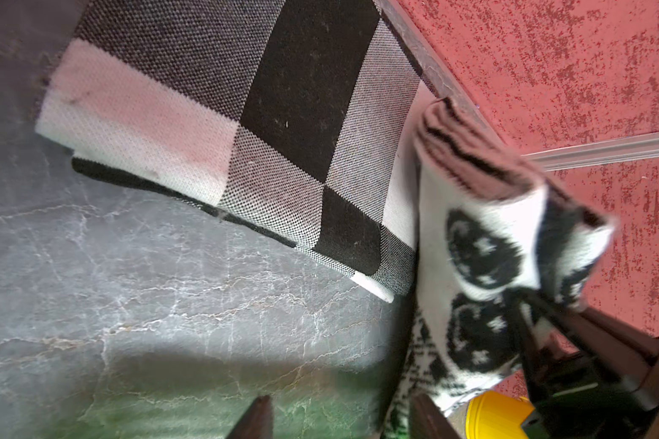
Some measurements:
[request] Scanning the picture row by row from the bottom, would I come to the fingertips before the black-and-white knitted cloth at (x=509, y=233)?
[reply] Yes.
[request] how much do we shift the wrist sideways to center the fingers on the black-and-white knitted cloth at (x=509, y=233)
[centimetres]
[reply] The side-to-side move that centers the gripper on the black-and-white knitted cloth at (x=509, y=233) is 12 centimetres to the right.
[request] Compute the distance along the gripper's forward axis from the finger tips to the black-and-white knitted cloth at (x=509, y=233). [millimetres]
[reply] The fingertips would come level with the black-and-white knitted cloth at (x=509, y=233) after a forward move of 117 millimetres.
